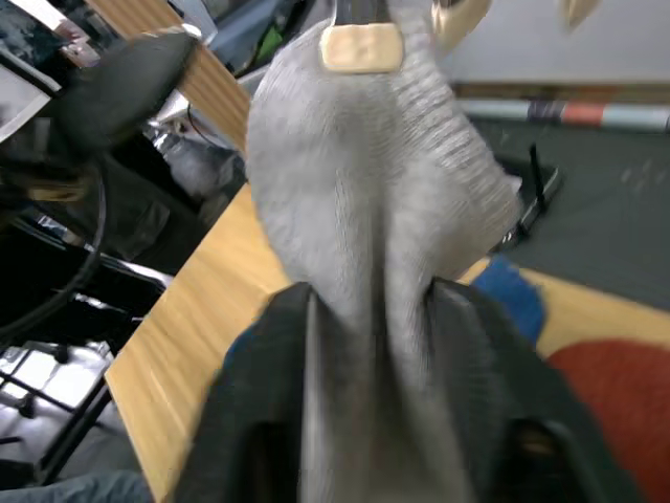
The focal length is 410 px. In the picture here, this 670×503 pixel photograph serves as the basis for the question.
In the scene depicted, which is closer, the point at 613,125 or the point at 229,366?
the point at 229,366

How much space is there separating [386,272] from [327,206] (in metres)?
0.021

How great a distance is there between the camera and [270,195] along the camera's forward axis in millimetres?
105

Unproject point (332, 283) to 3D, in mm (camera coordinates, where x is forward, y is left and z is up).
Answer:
(95, 0, -9)

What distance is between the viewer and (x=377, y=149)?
97 mm

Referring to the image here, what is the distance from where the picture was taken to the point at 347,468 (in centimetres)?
9.6

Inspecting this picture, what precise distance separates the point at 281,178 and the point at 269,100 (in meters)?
0.020

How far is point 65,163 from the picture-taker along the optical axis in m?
0.156

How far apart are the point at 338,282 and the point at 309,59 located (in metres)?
0.056

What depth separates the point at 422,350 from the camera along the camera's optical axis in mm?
92

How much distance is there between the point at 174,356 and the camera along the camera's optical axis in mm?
447

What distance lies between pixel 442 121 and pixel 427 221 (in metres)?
0.025

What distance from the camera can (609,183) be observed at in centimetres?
91.6

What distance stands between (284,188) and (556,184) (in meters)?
1.060

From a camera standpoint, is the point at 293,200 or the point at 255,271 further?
the point at 255,271

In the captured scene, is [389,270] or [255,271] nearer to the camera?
[389,270]

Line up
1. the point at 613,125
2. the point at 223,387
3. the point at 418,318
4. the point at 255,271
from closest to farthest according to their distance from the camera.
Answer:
the point at 223,387 → the point at 418,318 → the point at 255,271 → the point at 613,125

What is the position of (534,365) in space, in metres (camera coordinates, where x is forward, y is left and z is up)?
(0.065, -0.033, -0.020)

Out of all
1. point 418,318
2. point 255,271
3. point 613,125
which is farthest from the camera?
point 613,125

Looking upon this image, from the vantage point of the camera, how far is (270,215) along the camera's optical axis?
0.351ft

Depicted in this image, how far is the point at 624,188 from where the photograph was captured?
892mm

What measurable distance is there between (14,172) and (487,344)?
175 millimetres

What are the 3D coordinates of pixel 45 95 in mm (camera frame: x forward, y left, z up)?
(148, 106, 55)
